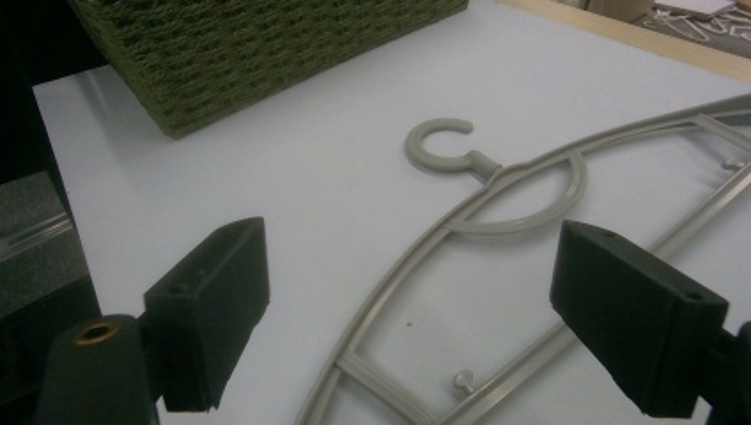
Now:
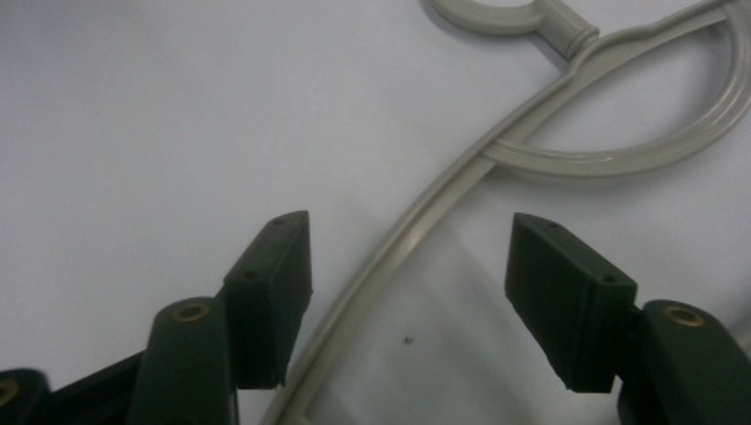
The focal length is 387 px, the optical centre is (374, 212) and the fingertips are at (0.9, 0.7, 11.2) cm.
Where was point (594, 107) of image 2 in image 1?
[504, 202]
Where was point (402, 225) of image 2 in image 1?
[398, 264]
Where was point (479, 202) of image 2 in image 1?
[444, 254]
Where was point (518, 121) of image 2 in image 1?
[461, 209]
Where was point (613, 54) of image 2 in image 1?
[510, 176]
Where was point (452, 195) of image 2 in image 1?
[427, 248]
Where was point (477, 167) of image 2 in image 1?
[440, 232]
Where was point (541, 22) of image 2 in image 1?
[471, 163]
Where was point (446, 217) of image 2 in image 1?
[424, 260]
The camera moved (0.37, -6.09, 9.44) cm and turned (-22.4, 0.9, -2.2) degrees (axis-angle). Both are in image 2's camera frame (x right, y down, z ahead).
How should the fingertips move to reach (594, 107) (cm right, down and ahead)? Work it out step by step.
Match in image 1: (504, 202)
Lens distortion: small
Without the rotation = (504, 202) rotated by (22.4, -0.9, 2.2) degrees = (512, 47)
Disparity in x = 512 - 594 = -82 px
Pixels from centre = 512 - 374 = 138 px
Depth = (focal length * move right - pixels from centre * move ahead) / disparity = (387 * 0.37 - 138 * 9.44) / (-82) = (143.19 - 1302.72) / (-82) = -1159.53 / (-82) = 14.1 cm
Right of the camera = (x - centre x) * depth / focal length = (594 - 374) * 14.1 / 387 = 8.0 cm
Down from the camera = (y - centre y) * depth / focal length = (107 - 212) * 14.1 / 387 = -3.8 cm
From the fingertips = (right, down, depth) - fingertips = (8.0, -3.8, 14.1) - (0.9, 0.7, 11.2) = (7.1, -4.5, 2.9) cm
Is that point where the fingertips would close? no
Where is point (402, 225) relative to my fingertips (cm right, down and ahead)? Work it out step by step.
Match in image 1: (398, 264)
Lens distortion: small
Without the rotation = (398, 264) rotated by (22.4, -0.9, 2.2) degrees = (393, 111)
Disparity in y = 111 - 225 = -114 px
Pixels from centre = 111 - 212 = -101 px
Depth = (focal length * move down - pixels from centre * move ahead) / disparity = (387 * (-6.09) - (-101) * 9.44) / (-114) = (-2356.83 - (-953.44)) / (-114) = -1403.39 / (-114) = 12.3 cm
Right of the camera = (x - centre x) * depth / focal length = (402 - 374) * 12.3 / 387 = 0.9 cm
Down from the camera = (y - centre y) * depth / focal length = (225 - 212) * 12.3 / 387 = 0.4 cm
From the fingertips = (right, down, depth) - fingertips = (0.9, 0.4, 12.3) - (0.9, 0.7, 11.2) = (0.0, -0.3, 1.1) cm
Is that point where the fingertips would close? maybe
